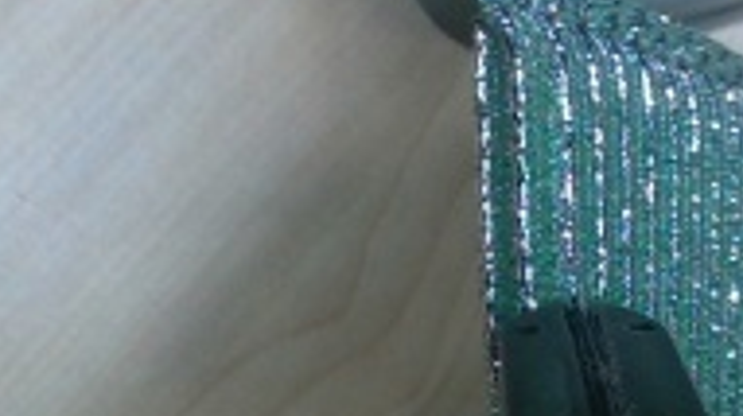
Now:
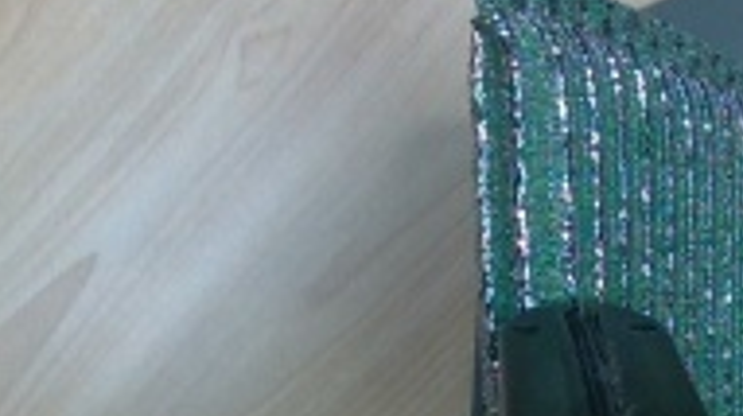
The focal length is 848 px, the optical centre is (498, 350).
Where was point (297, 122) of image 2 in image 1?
out of view
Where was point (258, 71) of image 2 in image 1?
out of view
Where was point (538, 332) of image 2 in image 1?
on the gripper
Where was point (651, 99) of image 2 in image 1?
moved
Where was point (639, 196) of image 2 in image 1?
moved
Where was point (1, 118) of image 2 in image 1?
out of view
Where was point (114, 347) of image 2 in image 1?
out of view
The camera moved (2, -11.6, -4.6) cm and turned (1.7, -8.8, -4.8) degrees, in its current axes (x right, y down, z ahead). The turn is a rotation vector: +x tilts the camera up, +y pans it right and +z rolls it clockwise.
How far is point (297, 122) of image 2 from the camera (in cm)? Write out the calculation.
Match in image 1: out of view, so can't triangulate
Depth by eye ≈ 23.3 cm
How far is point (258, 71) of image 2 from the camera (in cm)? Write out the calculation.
Match in image 1: out of view, so can't triangulate
Depth by eye ≈ 23.3 cm
